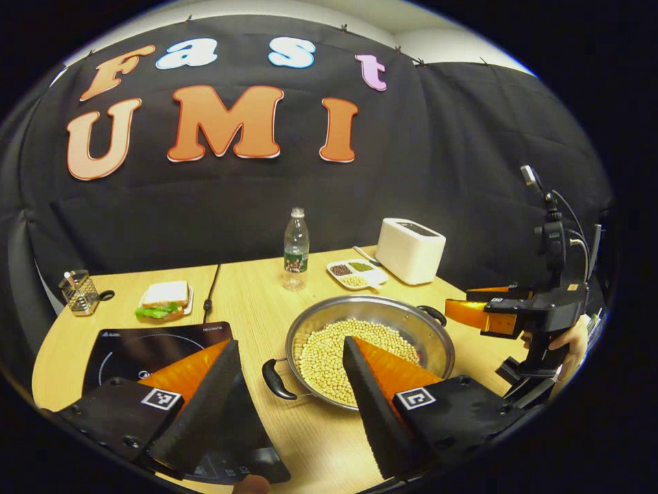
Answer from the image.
straight-line distance point (292, 102) to the white toaster at (410, 239)	64.7 cm
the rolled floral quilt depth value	No rolled floral quilt in this image
